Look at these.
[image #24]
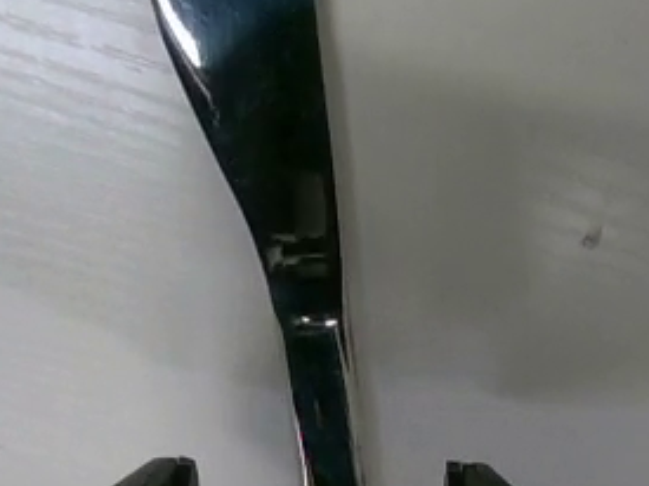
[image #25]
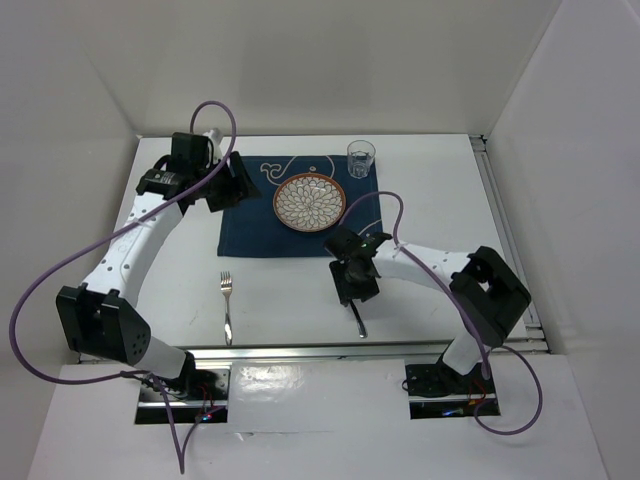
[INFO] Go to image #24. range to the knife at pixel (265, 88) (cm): 13
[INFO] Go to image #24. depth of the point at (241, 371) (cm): 16
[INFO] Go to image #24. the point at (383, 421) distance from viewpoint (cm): 16
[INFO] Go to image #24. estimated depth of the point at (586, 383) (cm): 16
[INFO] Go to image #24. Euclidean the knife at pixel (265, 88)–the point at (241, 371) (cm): 5
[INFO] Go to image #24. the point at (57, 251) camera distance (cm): 15
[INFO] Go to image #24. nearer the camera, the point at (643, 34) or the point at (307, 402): point at (643, 34)
